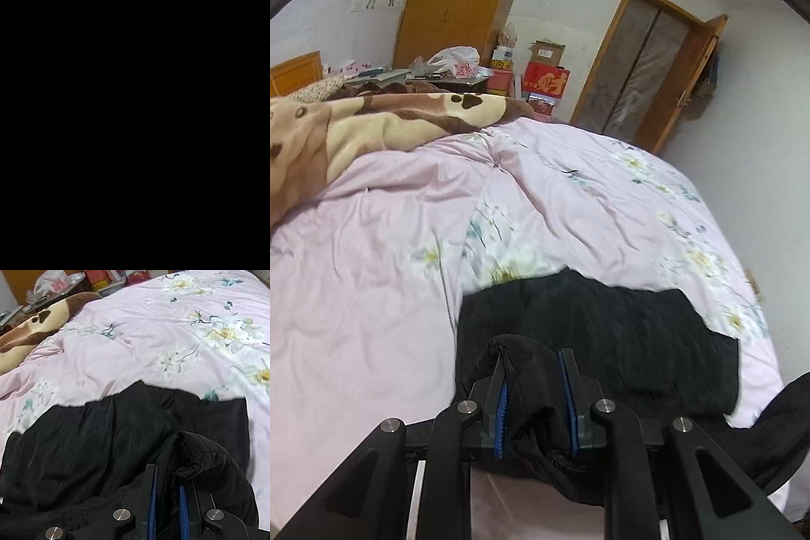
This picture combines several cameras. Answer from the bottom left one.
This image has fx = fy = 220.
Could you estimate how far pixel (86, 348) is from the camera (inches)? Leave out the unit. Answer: 27.9
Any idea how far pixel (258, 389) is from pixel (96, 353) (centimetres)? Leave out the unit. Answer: 48.8
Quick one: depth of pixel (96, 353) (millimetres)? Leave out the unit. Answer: 677
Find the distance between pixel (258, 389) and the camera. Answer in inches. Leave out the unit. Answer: 14.8
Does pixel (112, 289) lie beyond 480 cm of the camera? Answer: Nope.
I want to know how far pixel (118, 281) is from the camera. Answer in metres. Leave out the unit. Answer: 2.309
